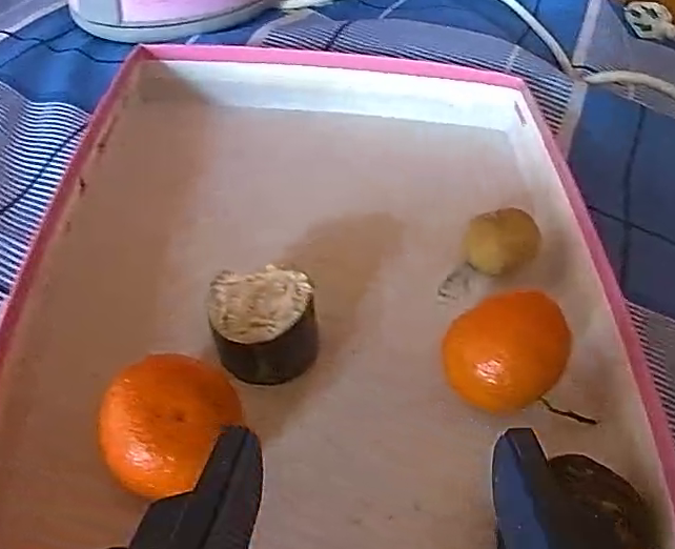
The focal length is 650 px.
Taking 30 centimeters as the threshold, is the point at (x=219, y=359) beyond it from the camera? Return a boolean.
False
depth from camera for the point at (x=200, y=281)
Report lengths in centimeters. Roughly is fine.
22
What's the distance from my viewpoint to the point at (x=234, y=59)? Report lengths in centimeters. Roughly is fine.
29
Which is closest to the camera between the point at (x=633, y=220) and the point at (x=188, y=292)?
point at (x=188, y=292)
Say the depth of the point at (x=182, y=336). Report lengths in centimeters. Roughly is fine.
21
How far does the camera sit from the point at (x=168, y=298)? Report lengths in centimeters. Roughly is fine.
22
